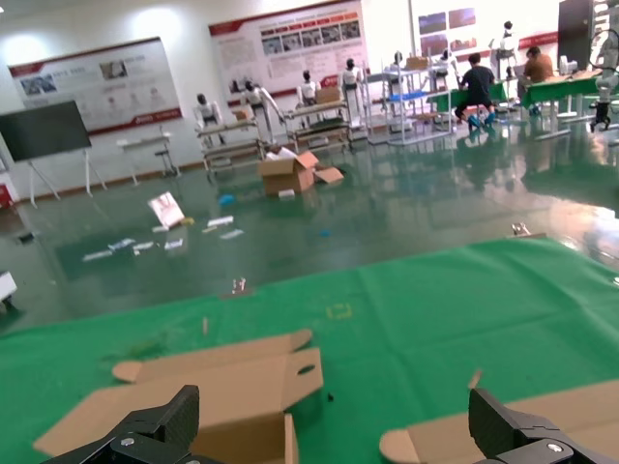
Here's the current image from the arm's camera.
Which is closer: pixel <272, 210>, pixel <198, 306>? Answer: Pixel <198, 306>.
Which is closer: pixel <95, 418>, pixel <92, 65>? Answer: Pixel <95, 418>.
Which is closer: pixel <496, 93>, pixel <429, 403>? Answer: Pixel <429, 403>.
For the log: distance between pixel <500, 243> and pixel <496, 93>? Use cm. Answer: 626.7 cm.
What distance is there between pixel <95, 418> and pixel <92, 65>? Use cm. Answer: 708.5 cm.
